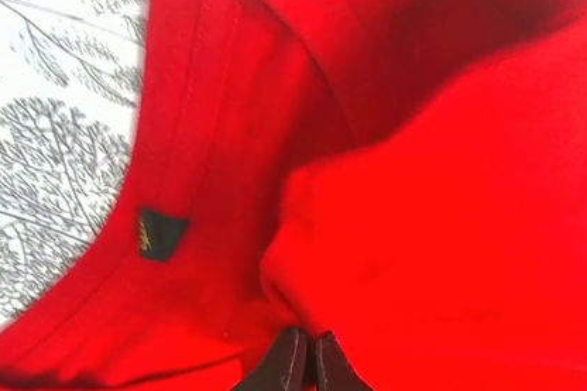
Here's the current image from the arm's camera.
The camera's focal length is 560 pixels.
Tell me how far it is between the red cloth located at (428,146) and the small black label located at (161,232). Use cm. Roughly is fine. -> Around 9 cm.
